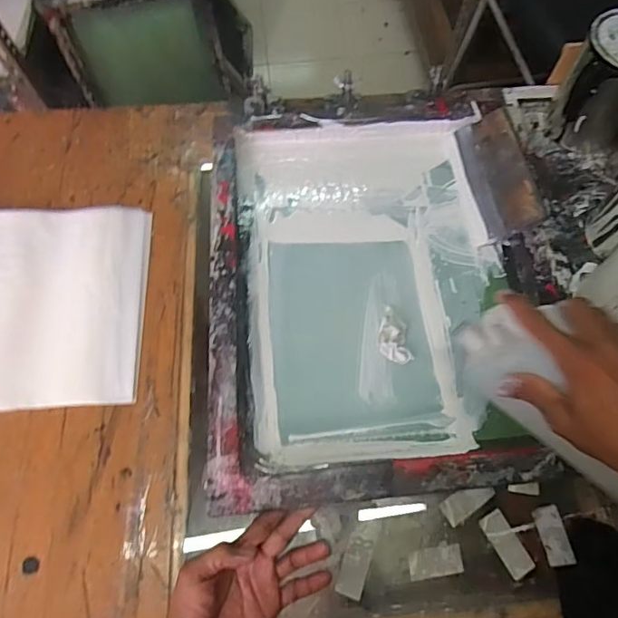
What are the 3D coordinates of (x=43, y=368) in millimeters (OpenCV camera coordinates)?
(-299, 66, 593)

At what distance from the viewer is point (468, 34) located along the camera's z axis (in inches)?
45.35

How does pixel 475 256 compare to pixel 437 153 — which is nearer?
pixel 475 256

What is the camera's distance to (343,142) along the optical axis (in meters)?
0.70

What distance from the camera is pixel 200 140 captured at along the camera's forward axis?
2.336ft

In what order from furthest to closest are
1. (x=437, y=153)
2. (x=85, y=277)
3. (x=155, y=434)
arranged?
1. (x=437, y=153)
2. (x=85, y=277)
3. (x=155, y=434)

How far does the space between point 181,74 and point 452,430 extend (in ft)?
4.19

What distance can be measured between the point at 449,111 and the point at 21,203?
1.928 feet

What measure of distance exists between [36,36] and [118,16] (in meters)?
0.27

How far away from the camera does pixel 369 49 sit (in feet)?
5.84

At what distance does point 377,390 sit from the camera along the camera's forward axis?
558 mm

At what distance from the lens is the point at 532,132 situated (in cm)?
70.9

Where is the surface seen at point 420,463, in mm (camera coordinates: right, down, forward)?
(109, 150, 496)

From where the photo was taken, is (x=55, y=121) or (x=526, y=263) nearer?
(x=526, y=263)

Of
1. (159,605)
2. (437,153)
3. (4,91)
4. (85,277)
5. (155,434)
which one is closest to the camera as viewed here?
(159,605)

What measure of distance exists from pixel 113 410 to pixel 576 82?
69.3 cm

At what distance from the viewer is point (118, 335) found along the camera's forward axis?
607 mm

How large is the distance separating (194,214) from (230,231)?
0.09 m

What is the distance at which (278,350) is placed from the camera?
1.903 feet

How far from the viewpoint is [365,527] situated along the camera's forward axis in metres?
0.54

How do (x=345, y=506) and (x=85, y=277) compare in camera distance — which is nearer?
(x=345, y=506)

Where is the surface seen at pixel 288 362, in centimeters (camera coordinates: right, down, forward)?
(-2.2, 5.9, 57.4)

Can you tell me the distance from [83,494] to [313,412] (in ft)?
0.83
